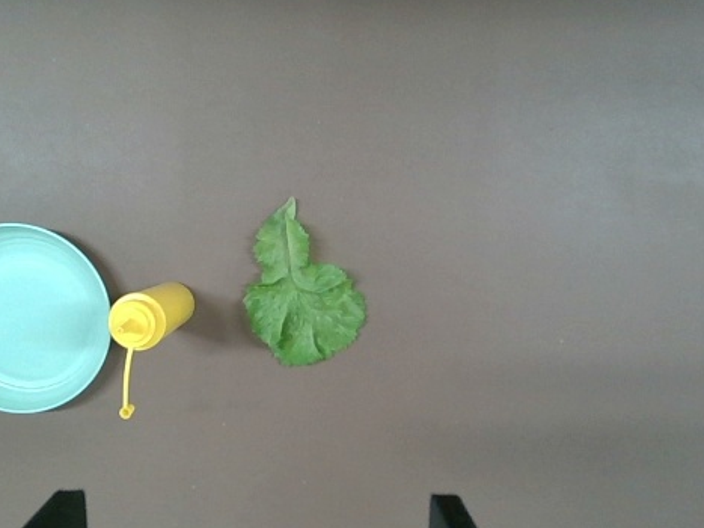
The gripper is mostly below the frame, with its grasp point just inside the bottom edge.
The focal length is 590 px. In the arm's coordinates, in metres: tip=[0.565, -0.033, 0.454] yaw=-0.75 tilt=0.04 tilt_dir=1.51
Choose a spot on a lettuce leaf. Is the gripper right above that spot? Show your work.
Lettuce leaf: pixel (306, 308)
Going straight down, the gripper lands at: (298, 316)
Error right in the picture ≈ 0.008 m
Error up in the picture ≈ 0.007 m
Picture right, in the arm's axes = (cos(yaw), sin(yaw)) = (cos(-0.75), sin(-0.75)) = (0.732, -0.682)
Picture up, in the arm's axes = (-sin(yaw), cos(yaw)) = (0.682, 0.732)
Move = error right · picture right + error up · picture up = 0.008 · (0.732, -0.682) + 0.007 · (0.682, 0.732) = (0.011, 0.000) m
Goal = tip + move = (0.565, -0.033) + (0.011, 0.000) = (0.576, -0.033) m
Length of the move = √(0.011² + 0.000²) = 0.011 m
Lined up (within 0.02 m)? 0.011 < 0.02, so yes
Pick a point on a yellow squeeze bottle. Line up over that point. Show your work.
Yellow squeeze bottle: pixel (142, 316)
Going straight down, the gripper lands at: (298, 316)
Error right in the picture ≈ -0.122 m
Error up in the picture ≈ 0.018 m
Picture right, in the arm's axes = (cos(yaw), sin(yaw)) = (cos(-0.75), sin(-0.75)) = (0.732, -0.682)
Picture up, in the arm's axes = (-sin(yaw), cos(yaw)) = (0.682, 0.732)
Move = error right · picture right + error up · picture up = -0.122 · (0.732, -0.682) + 0.018 · (0.682, 0.732) = (-0.077, 0.096) m
Goal = tip + move = (0.565, -0.033) + (-0.077, 0.096) = (0.488, 0.063) m
Length of the move = √((-0.077)² + 0.096²) = 0.123 m
Lined up already (within 0.02 m)? 0.123 ≥ 0.02, so no
